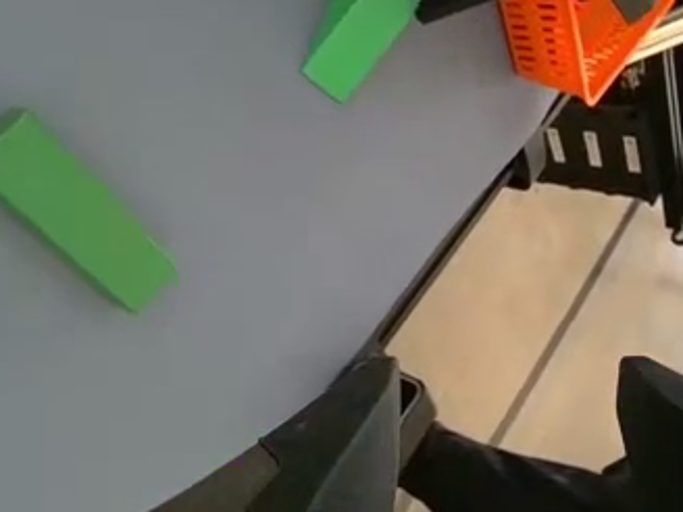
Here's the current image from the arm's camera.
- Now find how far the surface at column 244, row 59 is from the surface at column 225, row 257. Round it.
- 8 cm
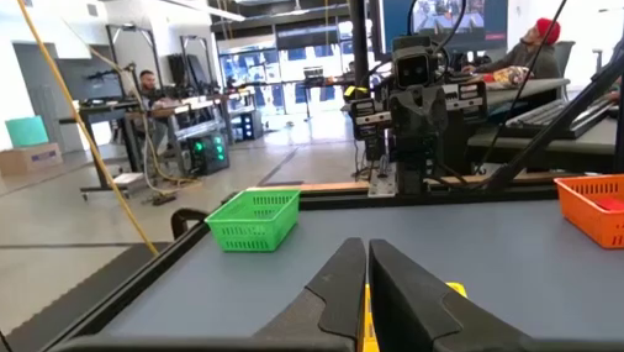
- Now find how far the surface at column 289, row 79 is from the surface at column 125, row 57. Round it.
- 187 cm
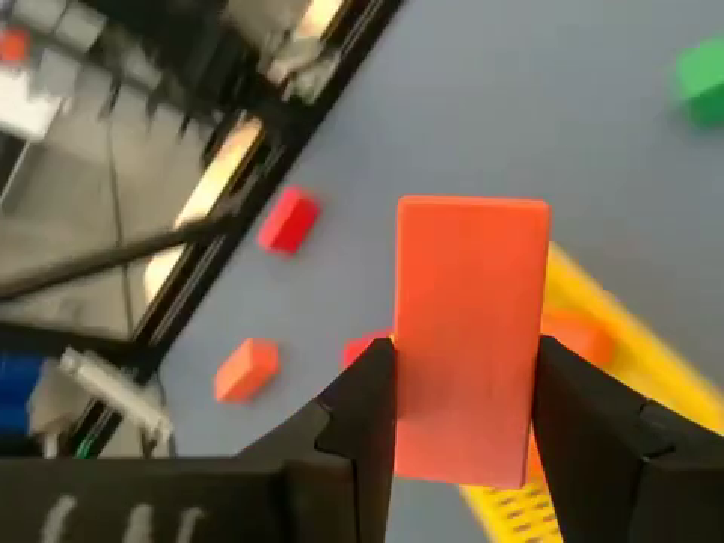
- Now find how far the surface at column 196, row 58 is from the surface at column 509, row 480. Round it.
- 45 cm
